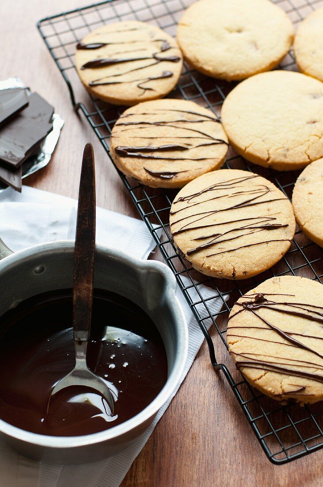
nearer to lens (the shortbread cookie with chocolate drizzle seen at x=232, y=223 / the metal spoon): metal spoon
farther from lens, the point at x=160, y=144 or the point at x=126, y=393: point at x=160, y=144
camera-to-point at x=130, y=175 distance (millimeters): 513
